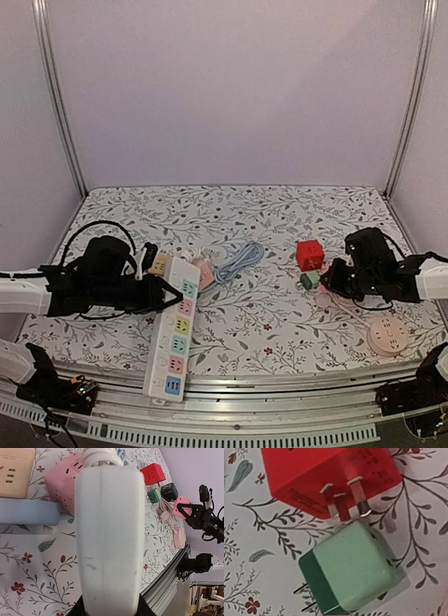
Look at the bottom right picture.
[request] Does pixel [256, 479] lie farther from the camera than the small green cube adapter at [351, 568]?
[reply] Yes.
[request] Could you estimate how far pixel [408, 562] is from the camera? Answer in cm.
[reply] 16.1 cm.
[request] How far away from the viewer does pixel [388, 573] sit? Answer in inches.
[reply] 5.5 in.
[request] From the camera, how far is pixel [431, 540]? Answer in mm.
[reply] 158 mm.
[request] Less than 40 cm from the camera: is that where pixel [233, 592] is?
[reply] Yes.
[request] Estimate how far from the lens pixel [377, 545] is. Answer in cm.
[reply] 15.1 cm.
